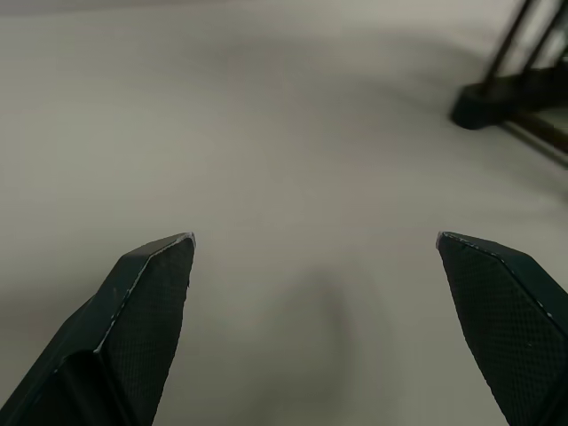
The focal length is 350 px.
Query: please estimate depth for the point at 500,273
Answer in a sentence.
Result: In this image, the depth of the point at 500,273 is roughly 73 mm.
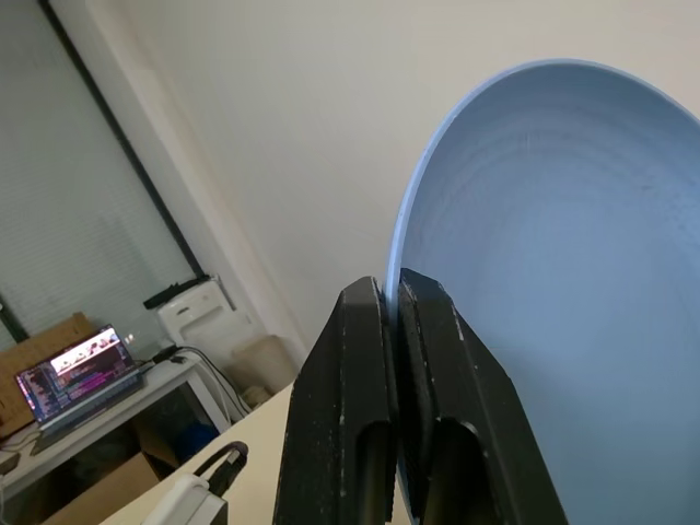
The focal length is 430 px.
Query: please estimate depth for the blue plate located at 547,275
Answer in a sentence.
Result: In this image, the depth of the blue plate located at 547,275 is roughly 140 mm.
